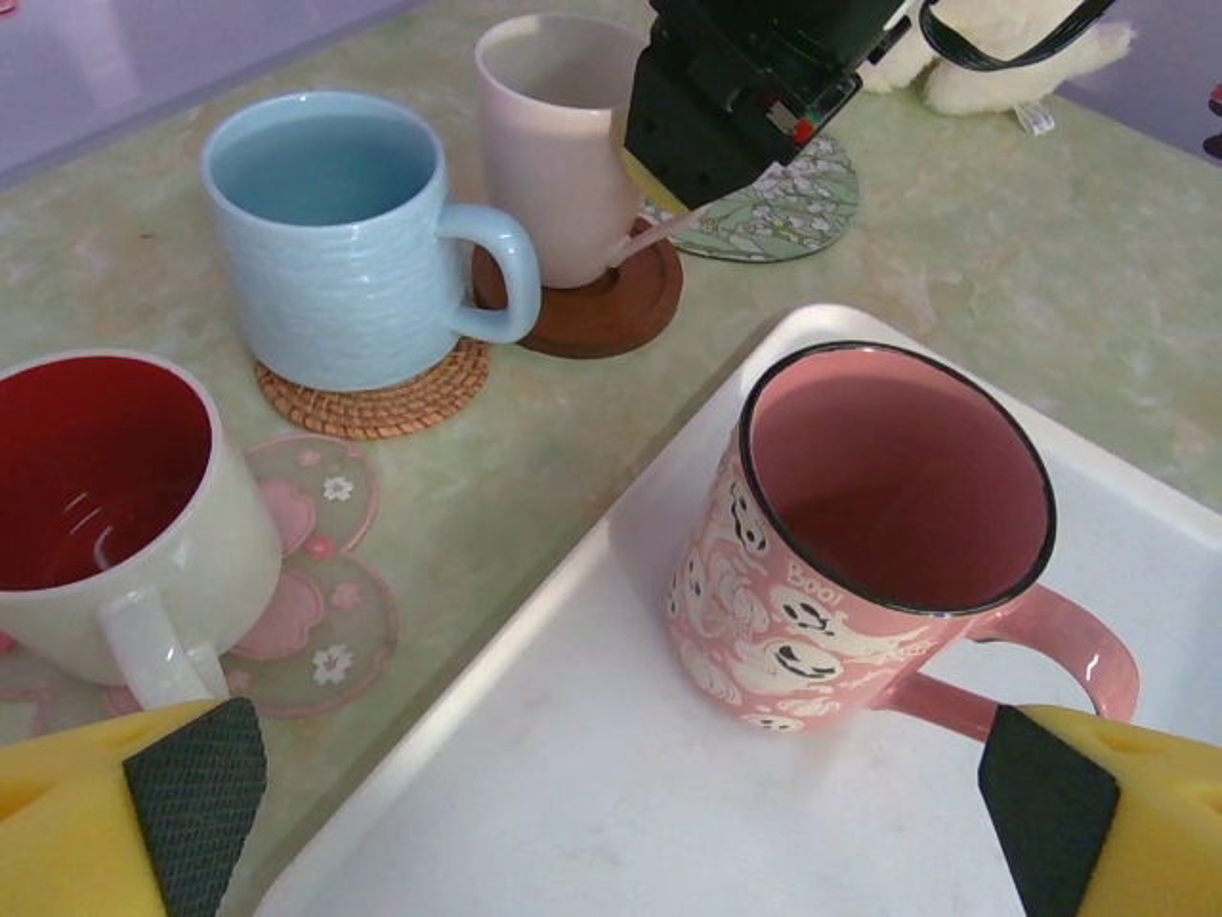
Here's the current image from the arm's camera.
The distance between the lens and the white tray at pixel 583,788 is 25.5 cm.
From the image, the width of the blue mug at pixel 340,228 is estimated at 9.7 cm.
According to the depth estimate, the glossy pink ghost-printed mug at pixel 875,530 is 26.8 cm from the camera.
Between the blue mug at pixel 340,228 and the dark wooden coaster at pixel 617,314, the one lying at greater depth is the dark wooden coaster.
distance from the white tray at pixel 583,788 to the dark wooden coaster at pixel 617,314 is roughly 22.0 cm
